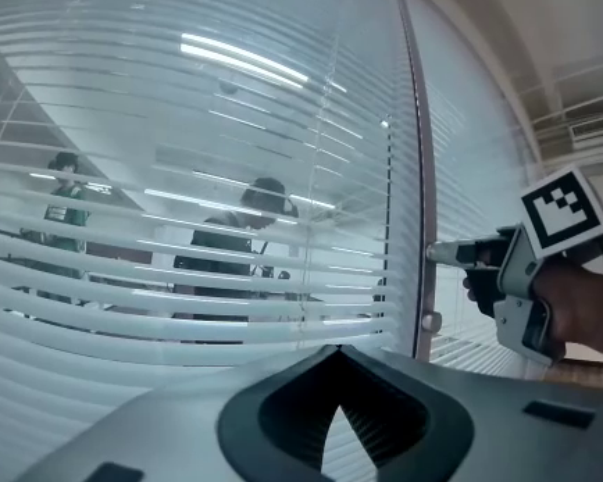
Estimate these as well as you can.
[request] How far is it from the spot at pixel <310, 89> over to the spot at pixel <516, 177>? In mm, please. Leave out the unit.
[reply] 949
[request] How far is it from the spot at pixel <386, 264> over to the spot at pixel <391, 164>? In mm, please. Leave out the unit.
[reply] 138
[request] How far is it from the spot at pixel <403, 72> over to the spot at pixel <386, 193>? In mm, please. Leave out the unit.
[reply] 269
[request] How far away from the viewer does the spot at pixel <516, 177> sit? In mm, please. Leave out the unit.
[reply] 583
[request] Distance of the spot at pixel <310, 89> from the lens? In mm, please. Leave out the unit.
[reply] 220
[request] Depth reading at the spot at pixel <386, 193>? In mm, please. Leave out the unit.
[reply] 254
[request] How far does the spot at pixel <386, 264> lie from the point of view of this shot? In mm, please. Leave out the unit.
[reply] 242
